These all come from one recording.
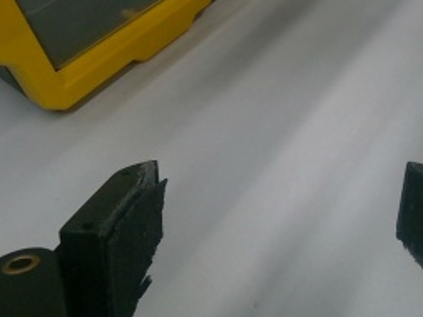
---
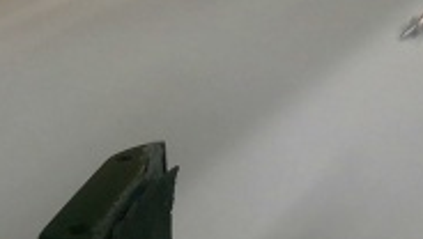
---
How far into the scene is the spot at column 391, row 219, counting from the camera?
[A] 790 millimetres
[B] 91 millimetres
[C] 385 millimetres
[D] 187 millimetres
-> D
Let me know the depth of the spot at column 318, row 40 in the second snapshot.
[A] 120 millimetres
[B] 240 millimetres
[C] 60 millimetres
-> B
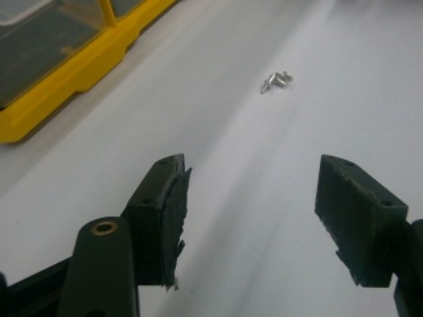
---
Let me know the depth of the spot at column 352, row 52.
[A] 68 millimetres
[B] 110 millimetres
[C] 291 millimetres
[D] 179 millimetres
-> C
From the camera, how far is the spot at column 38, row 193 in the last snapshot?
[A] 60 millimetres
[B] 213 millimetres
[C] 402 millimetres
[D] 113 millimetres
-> B
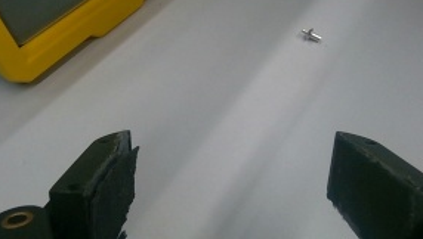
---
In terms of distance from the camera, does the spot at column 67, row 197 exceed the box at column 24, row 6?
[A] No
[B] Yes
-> A
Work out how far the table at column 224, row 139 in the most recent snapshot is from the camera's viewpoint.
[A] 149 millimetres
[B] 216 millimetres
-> B
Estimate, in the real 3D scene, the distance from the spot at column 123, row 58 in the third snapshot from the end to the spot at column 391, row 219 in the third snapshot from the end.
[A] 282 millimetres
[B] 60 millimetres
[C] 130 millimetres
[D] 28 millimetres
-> C
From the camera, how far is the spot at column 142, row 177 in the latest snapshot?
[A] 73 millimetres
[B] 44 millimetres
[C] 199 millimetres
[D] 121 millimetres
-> C
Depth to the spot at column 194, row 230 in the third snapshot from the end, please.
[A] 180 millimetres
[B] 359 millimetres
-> A
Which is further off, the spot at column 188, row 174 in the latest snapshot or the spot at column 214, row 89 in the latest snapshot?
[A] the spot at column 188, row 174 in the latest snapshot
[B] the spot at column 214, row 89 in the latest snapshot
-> B
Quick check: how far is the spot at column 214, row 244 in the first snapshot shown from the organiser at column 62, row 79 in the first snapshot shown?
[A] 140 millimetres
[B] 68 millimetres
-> A
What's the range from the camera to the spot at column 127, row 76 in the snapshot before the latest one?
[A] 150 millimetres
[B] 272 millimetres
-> B
